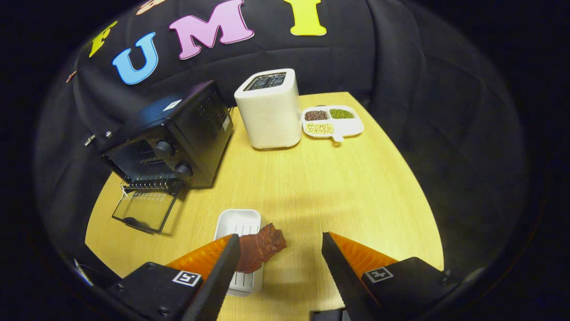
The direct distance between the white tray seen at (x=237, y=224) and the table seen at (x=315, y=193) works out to 14.4 centimetres.
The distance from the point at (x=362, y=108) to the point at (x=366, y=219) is 41.2 centimetres.
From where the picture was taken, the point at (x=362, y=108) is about 48.5 centimetres away.
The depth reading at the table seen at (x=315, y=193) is 28.6 centimetres.
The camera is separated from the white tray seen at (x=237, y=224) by 24.5 centimetres.
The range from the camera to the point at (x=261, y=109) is 31.7 centimetres.
